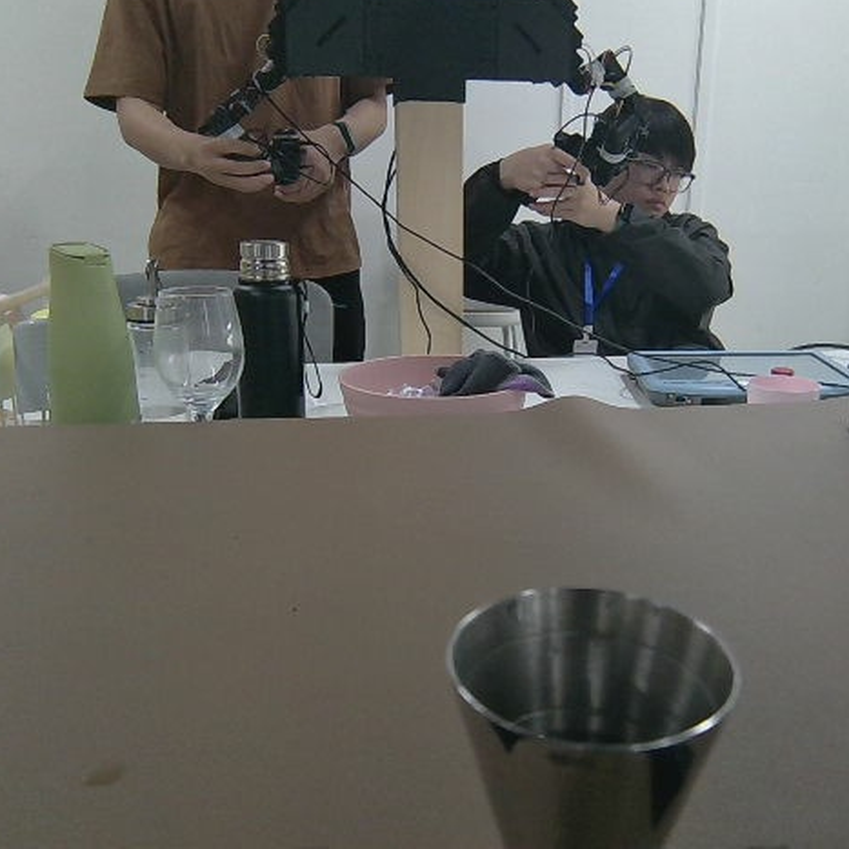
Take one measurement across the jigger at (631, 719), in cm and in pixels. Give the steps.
True size ≈ 3.9 cm
Endpoints: (464, 719), (724, 719)
Size in pixels = 724 − 464 = 260 px
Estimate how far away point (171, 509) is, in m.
0.497
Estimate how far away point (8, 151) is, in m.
2.282
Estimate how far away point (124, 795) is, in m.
0.271
